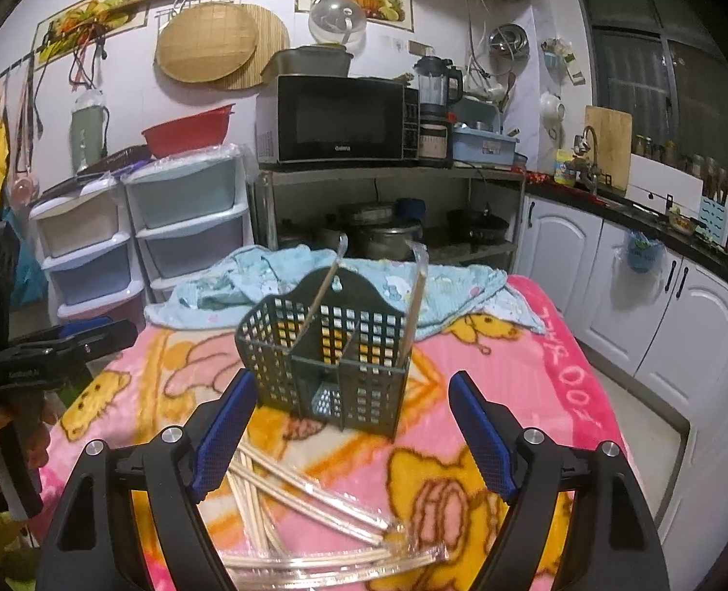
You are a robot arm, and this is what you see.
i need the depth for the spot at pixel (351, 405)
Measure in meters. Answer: about 0.290 m
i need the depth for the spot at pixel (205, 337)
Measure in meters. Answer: about 0.451 m
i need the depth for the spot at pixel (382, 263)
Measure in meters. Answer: about 0.712 m
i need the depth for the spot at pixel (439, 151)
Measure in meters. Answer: about 0.946 m
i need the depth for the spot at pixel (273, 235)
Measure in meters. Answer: about 0.773 m
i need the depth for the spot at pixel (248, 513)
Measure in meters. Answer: about 0.206 m
